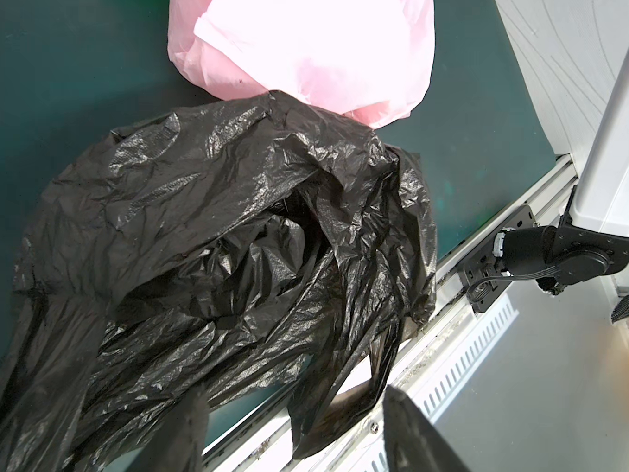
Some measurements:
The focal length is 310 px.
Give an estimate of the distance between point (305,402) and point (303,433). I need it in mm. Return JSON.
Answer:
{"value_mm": 20}
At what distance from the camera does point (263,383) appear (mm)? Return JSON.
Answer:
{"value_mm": 243}
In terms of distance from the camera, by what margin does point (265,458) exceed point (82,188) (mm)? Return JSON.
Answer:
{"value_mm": 117}
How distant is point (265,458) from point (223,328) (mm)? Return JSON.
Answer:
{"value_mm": 130}
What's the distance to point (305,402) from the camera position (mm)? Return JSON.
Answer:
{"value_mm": 250}
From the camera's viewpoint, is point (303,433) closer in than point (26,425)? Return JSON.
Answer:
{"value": false}
